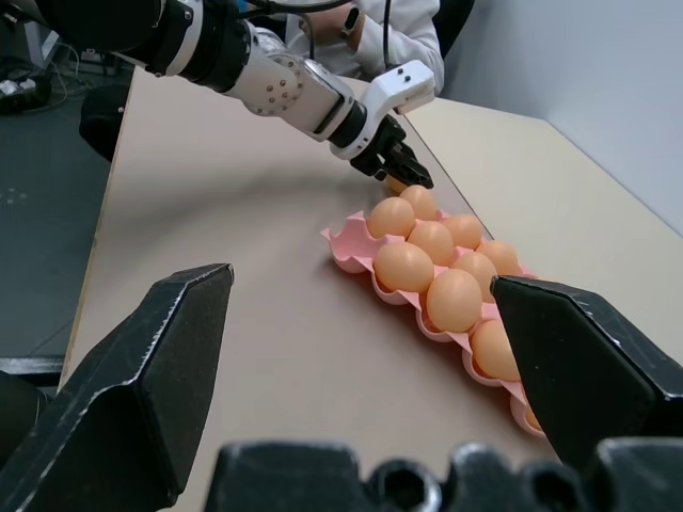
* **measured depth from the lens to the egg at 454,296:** 29.5 cm
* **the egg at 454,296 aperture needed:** 3.9 cm
